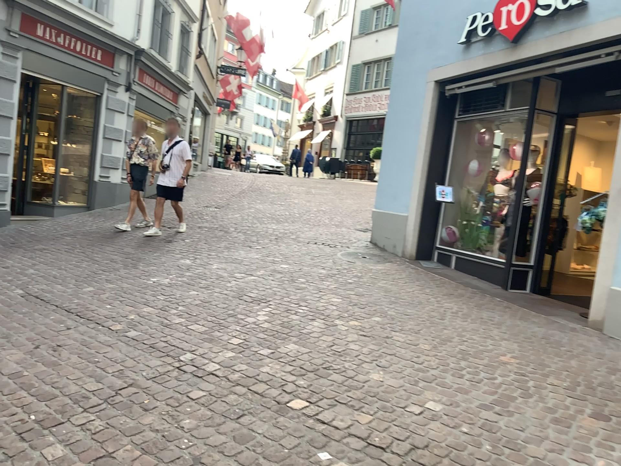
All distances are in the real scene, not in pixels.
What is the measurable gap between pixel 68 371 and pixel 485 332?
3.03 m

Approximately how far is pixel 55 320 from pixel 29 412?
1.50 m

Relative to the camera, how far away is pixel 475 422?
2619 mm

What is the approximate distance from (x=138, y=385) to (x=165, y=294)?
6.54ft

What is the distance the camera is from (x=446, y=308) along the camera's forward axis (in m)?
4.81

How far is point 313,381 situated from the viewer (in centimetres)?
303

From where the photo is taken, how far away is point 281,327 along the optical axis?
13.0 feet

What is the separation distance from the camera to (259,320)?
162 inches

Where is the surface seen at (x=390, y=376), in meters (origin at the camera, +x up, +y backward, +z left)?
(-0.87, -3.16, -0.52)

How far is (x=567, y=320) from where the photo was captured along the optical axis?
473cm

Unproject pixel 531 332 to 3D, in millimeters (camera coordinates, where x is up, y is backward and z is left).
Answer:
(-809, -4223, -1839)

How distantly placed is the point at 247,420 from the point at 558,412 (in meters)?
1.66

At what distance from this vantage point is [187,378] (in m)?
3.00

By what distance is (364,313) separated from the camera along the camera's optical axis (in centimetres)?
448

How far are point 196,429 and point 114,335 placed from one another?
1506 mm

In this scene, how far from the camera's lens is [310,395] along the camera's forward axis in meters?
2.84

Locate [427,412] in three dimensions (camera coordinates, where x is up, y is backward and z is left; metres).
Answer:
(-0.94, -2.70, -0.63)
